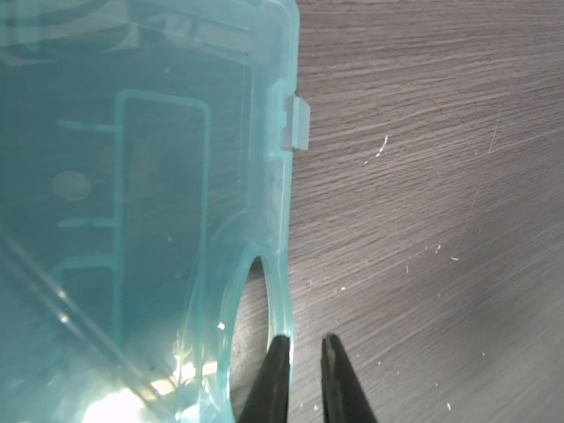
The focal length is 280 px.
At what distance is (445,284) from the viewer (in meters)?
0.170

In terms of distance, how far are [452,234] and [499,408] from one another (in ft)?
0.515

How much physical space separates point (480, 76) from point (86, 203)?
0.209 metres

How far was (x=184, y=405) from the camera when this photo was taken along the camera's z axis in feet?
0.389

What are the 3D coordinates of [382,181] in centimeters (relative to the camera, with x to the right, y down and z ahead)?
(5.3, -1.5, 14.1)

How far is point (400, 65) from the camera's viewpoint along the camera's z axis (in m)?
0.134

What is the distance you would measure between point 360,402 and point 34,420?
4.29 inches

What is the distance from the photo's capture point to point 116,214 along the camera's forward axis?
9.9 centimetres

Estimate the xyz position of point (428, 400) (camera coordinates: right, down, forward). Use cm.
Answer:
(9.6, 11.5, 18.0)

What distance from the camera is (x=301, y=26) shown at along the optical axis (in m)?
0.112

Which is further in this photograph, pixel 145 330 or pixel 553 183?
pixel 553 183

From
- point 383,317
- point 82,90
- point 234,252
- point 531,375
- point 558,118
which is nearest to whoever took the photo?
point 82,90

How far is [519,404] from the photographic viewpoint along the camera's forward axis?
225 millimetres

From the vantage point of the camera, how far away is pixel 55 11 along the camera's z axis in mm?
84

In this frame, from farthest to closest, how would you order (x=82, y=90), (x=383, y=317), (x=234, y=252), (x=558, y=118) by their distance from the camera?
(x=558, y=118), (x=383, y=317), (x=234, y=252), (x=82, y=90)

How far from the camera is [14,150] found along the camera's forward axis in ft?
0.285

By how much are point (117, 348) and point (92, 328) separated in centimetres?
1.2

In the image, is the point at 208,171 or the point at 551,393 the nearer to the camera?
the point at 208,171

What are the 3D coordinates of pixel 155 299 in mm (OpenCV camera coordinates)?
(-48, 31, 109)

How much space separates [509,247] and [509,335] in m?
0.068

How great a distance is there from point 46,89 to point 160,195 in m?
0.044

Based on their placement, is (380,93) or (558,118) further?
(558,118)

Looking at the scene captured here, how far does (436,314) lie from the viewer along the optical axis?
17.1 centimetres
